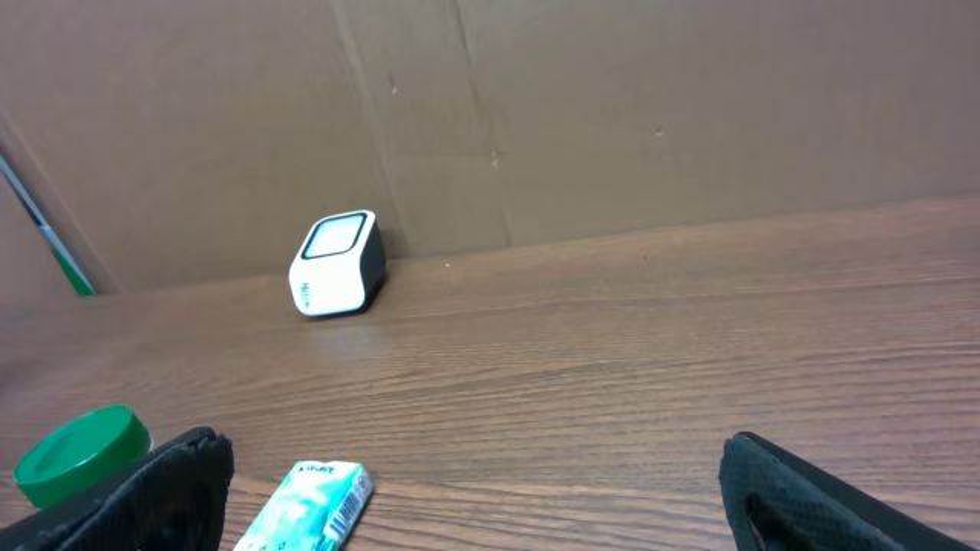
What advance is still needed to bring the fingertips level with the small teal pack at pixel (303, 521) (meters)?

To be level with the small teal pack at pixel (303, 521), the gripper must still advance 0.131 meters.

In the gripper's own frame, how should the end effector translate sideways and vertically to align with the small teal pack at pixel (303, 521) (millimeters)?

In the tool frame, pointing the fingers straight at the small teal pack at pixel (303, 521) calls for a shift of 108 millimeters left and 182 millimeters down.

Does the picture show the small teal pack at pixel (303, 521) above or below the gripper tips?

The small teal pack at pixel (303, 521) appears below the gripper tips in the picture.

